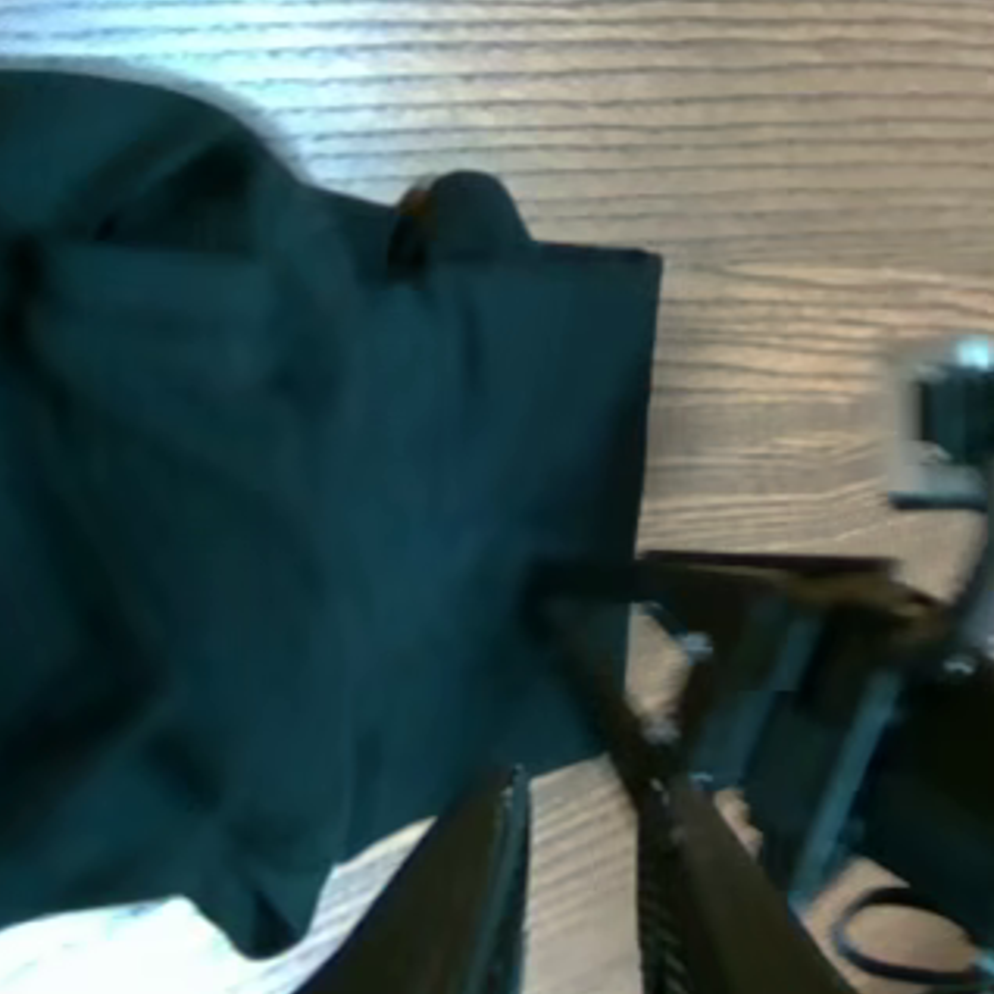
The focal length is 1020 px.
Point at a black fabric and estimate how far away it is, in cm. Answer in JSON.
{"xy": [173, 423], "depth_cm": 25.5}
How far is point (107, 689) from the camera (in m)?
0.261
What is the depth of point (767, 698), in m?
0.212
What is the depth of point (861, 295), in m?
0.415
